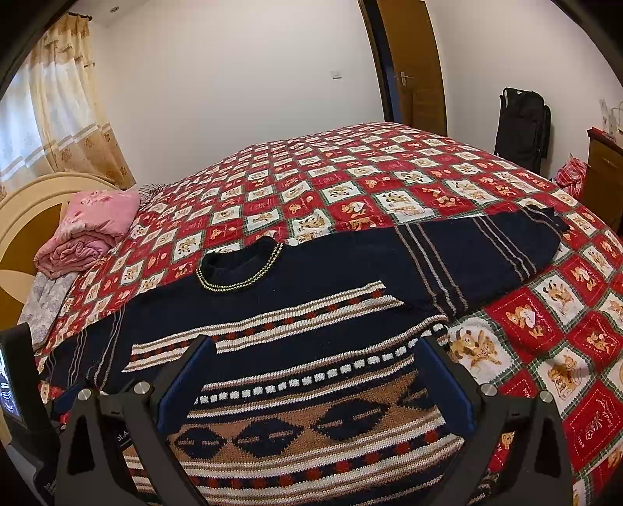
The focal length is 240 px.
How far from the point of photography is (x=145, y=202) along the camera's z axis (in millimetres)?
1115

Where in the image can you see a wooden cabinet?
(604, 171)

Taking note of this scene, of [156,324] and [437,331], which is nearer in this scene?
[437,331]

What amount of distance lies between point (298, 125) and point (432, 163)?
1.746 m

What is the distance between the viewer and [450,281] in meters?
0.262

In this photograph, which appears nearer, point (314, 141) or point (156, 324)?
point (156, 324)

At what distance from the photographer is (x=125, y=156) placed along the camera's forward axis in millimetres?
1390

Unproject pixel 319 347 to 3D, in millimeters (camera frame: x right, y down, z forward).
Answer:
(5, 83, 242)

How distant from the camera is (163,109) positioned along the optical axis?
4.551 ft

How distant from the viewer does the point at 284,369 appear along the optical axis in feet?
0.763

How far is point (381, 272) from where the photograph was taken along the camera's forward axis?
0.295 metres

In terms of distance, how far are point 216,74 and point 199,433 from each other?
231.5 cm

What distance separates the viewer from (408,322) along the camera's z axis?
231mm

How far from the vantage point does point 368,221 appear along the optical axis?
41.2 cm

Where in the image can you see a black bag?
(522, 121)

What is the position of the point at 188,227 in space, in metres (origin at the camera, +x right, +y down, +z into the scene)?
(-0.338, -0.109, 0.578)

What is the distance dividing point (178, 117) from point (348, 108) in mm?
1582

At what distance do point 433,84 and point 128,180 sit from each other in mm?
3035

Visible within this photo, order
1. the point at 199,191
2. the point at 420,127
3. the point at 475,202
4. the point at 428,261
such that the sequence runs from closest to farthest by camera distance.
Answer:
1. the point at 428,261
2. the point at 475,202
3. the point at 199,191
4. the point at 420,127
